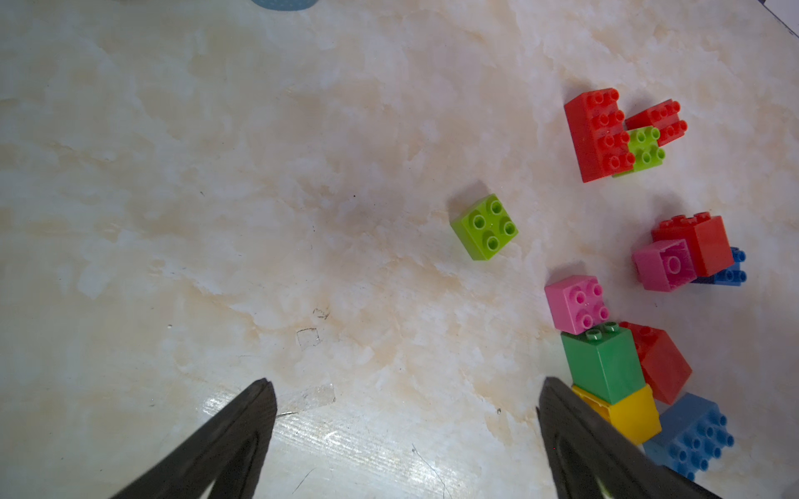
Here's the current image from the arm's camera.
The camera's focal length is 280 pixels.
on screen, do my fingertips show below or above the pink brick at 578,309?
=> below
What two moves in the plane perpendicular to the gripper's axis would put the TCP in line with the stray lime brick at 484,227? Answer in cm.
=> 5.3 to the right, 1.3 up
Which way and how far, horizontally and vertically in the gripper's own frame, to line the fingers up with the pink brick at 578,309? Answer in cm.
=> 12.5 to the right, 4.3 down
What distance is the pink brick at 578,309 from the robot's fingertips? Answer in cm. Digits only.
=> 16.2
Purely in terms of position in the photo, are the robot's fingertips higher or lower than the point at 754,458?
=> higher
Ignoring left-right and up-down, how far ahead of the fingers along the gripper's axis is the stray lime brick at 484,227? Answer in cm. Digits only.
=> 10.2
